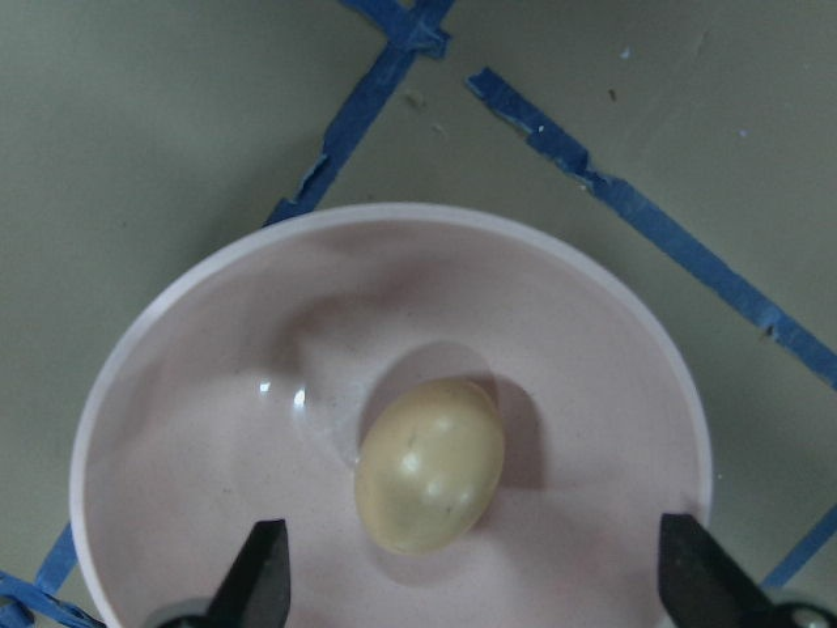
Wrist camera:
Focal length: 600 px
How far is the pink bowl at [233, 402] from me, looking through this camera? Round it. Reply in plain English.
From the lens, the pink bowl at [233, 402] is about 7 inches away.
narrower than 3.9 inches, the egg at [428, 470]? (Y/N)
Y.
